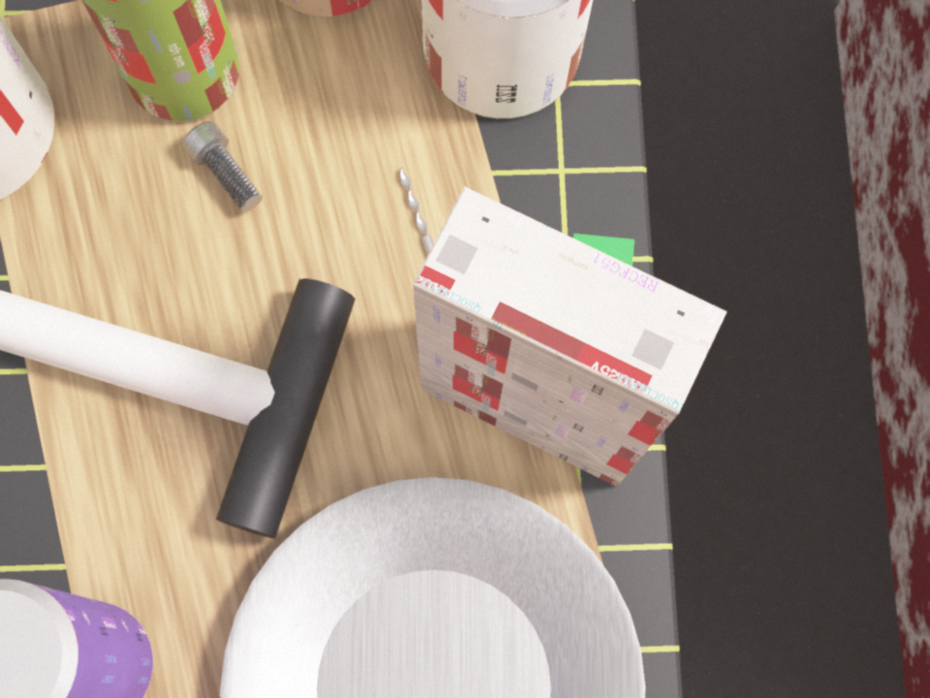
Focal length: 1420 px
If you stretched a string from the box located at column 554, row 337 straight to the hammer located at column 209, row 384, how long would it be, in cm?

roughly 19.9cm

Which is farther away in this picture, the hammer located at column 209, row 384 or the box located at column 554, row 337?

the hammer

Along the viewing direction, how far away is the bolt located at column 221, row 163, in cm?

roughly 63.8cm

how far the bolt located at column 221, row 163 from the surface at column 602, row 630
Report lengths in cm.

roughly 26.6cm

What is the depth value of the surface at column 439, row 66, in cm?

roughly 63.4cm

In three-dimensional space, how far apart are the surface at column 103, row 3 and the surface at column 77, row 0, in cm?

roughly 13.9cm

